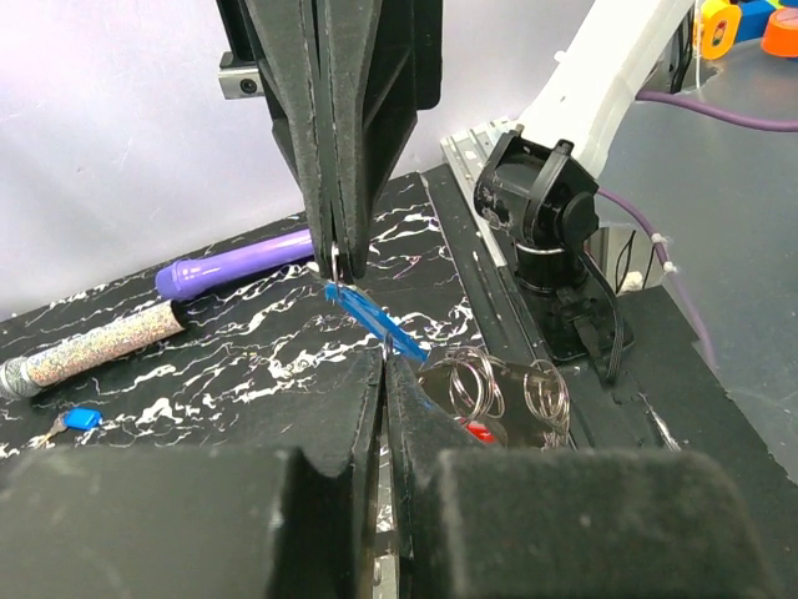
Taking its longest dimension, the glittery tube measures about 19 centimeters.
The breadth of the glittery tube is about 4 centimeters.
